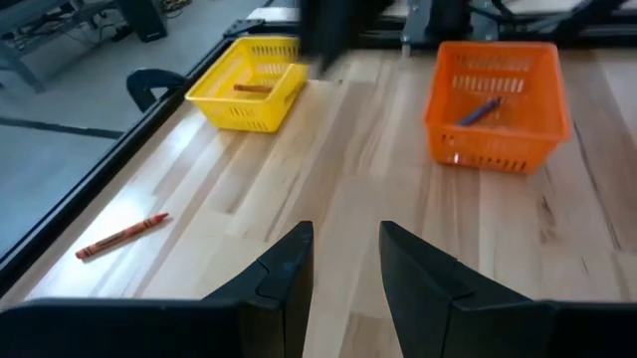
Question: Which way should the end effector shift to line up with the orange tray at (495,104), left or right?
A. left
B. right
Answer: B

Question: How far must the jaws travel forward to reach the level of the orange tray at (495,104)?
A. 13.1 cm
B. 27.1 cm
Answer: B

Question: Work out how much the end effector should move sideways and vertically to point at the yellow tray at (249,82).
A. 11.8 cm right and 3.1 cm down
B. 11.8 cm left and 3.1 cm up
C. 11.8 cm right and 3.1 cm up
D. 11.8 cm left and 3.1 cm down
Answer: B

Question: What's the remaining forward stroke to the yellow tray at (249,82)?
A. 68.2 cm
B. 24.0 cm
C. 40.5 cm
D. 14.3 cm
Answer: C

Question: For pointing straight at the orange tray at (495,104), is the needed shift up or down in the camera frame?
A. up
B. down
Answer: A

